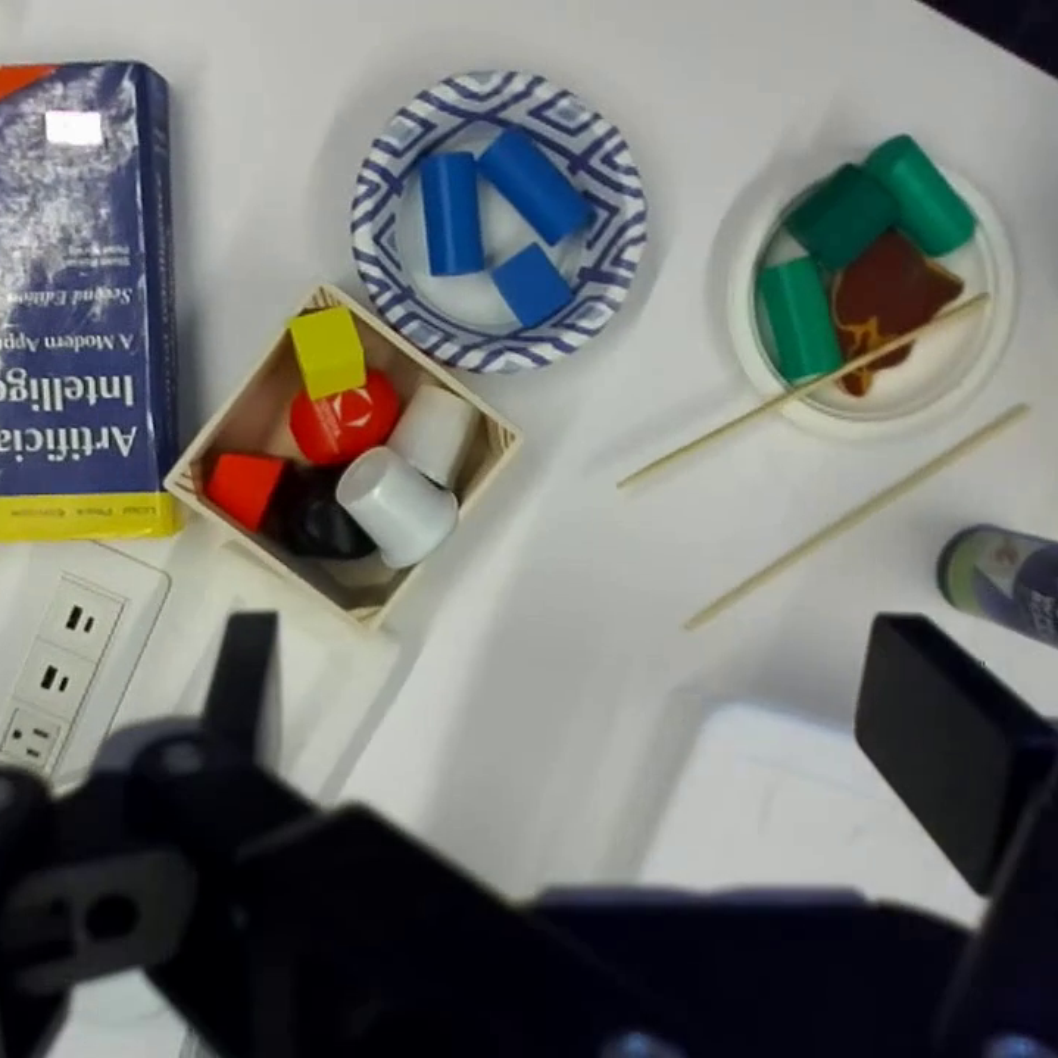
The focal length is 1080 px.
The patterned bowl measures 0.152 m across.
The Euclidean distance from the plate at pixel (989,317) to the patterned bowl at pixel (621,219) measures 0.208 m.
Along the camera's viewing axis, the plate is 0.579 m out.
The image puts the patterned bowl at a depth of 0.560 m.
